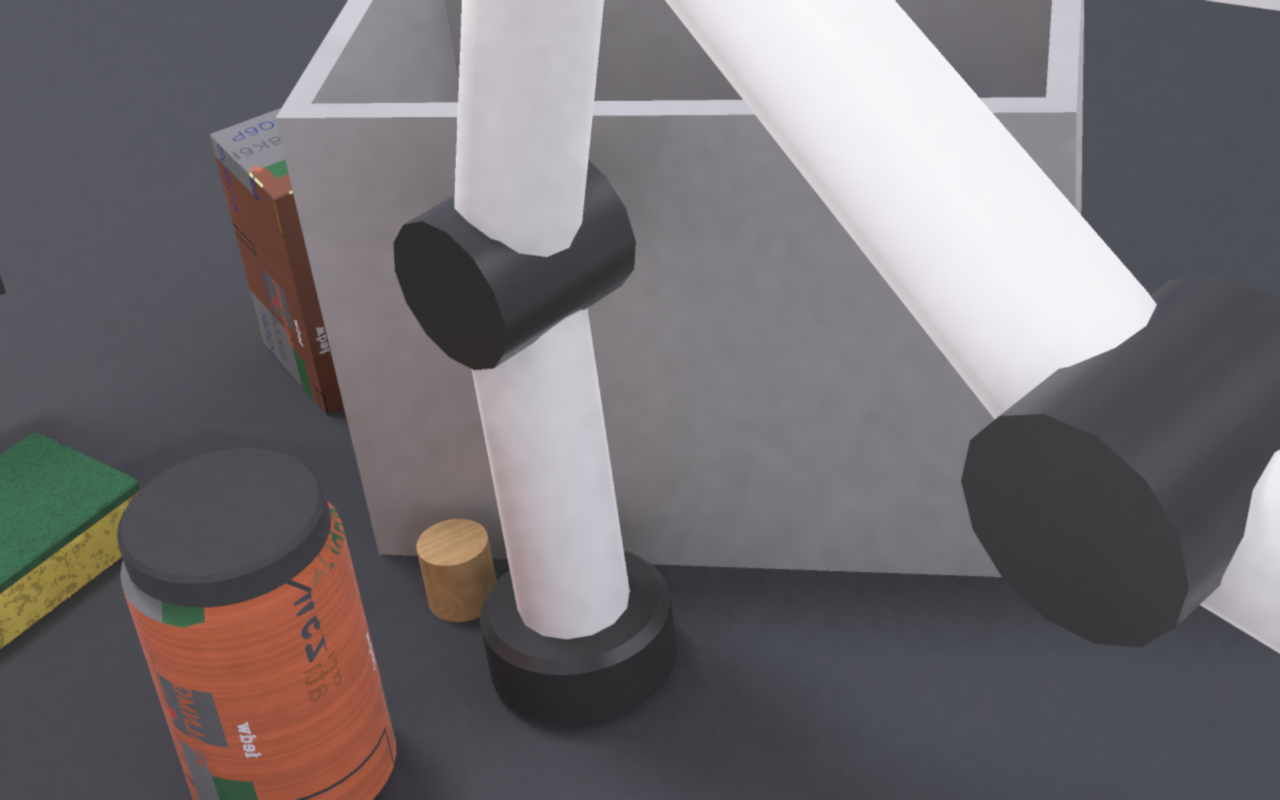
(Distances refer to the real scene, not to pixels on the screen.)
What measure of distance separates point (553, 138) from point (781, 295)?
0.16 metres

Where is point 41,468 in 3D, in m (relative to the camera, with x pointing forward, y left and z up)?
(0.983, 0.271, -0.031)

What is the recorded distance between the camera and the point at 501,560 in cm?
94.5

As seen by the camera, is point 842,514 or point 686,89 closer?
point 842,514

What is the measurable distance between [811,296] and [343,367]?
7.90 inches

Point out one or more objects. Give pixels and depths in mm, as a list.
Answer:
- jar [256, 630]: 757 mm

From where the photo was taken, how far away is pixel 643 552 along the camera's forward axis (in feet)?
3.05

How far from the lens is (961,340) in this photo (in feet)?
1.61

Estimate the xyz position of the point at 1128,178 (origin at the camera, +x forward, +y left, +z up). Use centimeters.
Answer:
(113.9, -25.7, 11.6)

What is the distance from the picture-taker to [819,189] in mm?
528

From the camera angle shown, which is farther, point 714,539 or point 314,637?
point 714,539

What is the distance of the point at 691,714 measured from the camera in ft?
2.81

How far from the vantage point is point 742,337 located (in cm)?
85.1

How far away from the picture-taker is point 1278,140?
1153 millimetres

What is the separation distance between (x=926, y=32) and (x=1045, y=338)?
51.6 cm

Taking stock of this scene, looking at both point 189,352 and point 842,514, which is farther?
point 189,352

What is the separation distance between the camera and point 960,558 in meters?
0.90
